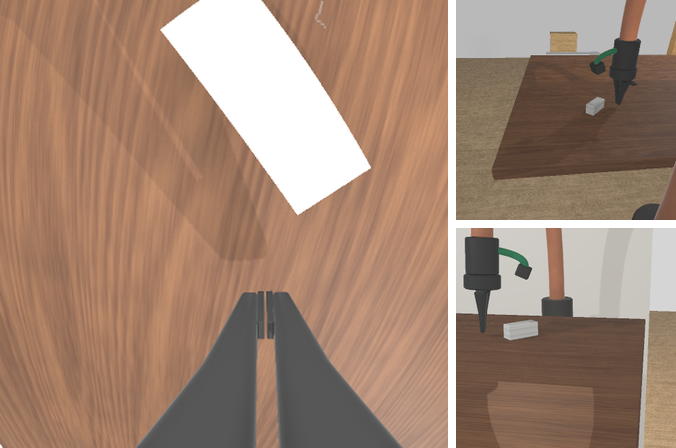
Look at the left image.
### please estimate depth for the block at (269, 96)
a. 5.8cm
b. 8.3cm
b. 8.3cm

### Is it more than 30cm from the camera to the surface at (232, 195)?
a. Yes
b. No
b. No

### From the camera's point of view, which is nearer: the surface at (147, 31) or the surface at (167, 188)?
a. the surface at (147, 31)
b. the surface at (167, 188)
a. the surface at (147, 31)

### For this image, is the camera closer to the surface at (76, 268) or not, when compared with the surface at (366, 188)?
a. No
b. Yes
a. No

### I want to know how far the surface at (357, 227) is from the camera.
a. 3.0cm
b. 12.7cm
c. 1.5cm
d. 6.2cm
b. 12.7cm

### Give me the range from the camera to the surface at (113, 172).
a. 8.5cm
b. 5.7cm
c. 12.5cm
c. 12.5cm

